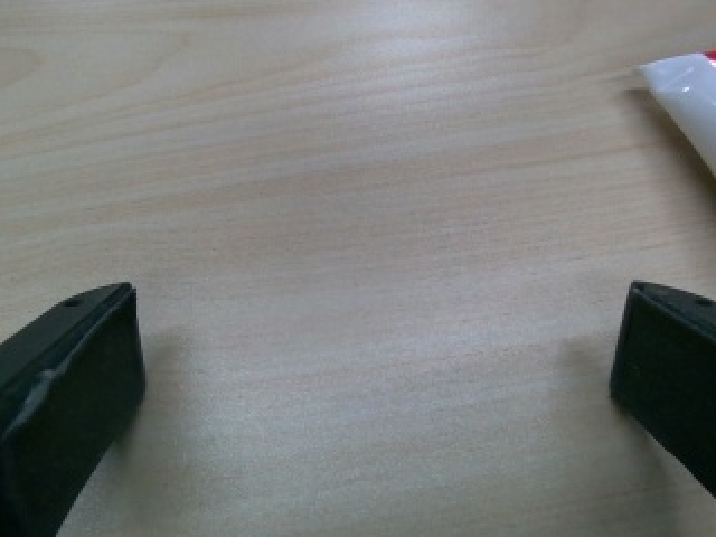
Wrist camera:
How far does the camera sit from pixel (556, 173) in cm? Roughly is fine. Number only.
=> 13
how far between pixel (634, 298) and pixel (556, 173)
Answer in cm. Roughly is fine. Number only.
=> 5
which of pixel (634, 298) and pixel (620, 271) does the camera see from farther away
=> pixel (620, 271)
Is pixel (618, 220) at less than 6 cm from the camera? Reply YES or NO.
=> NO
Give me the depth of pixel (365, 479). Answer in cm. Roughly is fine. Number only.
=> 9
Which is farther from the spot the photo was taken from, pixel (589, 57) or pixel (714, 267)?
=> pixel (589, 57)
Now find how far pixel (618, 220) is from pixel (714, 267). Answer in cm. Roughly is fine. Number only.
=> 2
